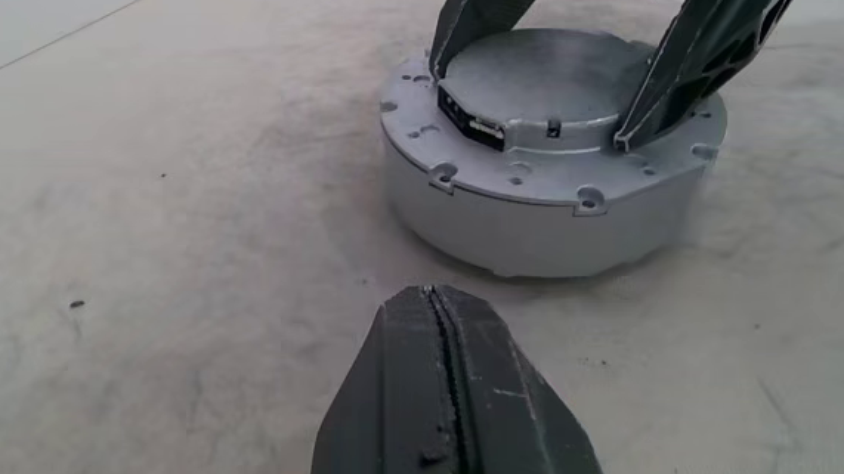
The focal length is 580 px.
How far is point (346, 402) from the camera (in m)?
0.069
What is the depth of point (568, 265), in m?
0.140
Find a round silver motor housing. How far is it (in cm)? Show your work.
Position in the image: (504, 172)
Edges: (386, 153), (716, 153)
Apparent size = 716 − 386 = 330 px
True size ≈ 8.0 cm
Distance = focal length × true size / apparent size = 580 × 8.0 / 330 = 14.1 cm
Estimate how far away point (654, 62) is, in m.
0.134
